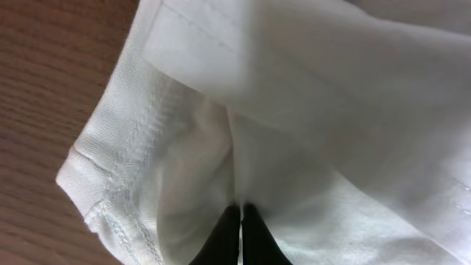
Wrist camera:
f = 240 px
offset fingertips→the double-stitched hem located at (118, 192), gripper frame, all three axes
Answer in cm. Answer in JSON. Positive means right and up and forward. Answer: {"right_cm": -4.2, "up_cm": 1.5, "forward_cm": -0.3}
